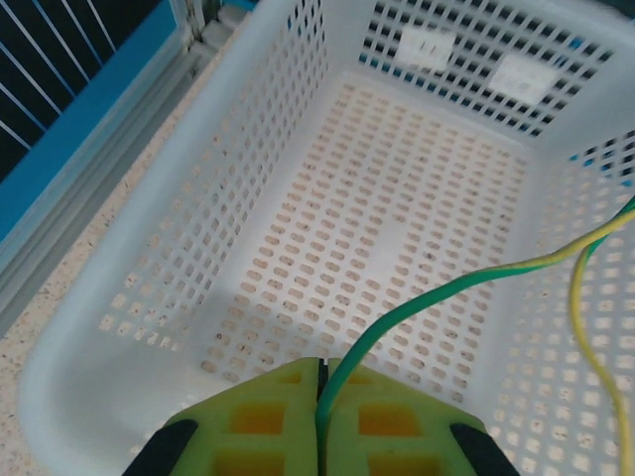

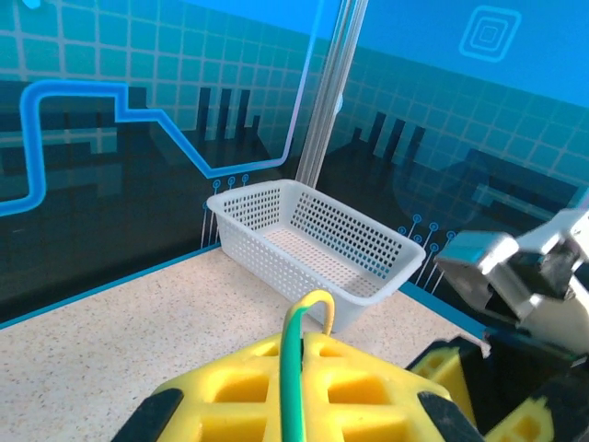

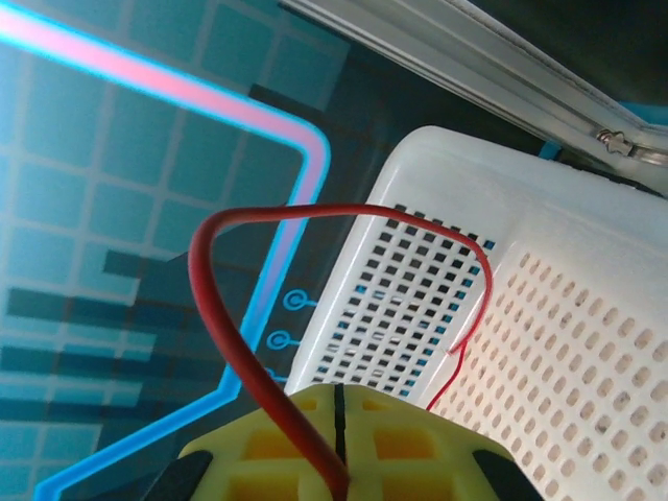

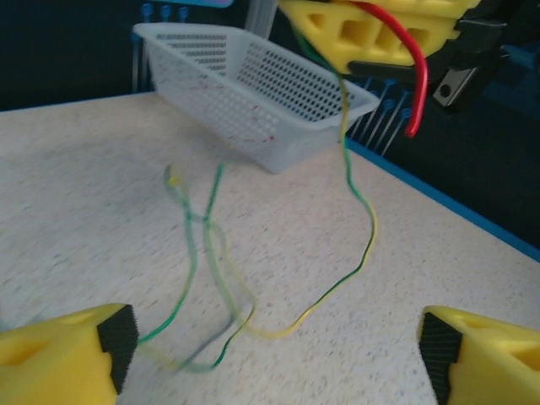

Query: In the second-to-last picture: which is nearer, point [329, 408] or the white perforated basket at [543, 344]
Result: point [329, 408]
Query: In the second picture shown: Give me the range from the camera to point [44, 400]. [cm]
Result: 37.8
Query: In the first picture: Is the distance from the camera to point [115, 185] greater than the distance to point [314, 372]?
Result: yep
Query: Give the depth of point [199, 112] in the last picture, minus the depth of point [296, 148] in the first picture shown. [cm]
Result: 21.2
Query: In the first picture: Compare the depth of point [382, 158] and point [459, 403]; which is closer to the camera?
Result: point [459, 403]
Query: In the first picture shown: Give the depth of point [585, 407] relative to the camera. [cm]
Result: 19.6
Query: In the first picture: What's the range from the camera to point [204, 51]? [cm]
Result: 36.8
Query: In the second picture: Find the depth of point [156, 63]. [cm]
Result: 46.9
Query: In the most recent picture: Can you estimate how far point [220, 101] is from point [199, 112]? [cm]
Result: 6.8
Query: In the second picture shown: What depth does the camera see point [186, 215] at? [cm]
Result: 63.7
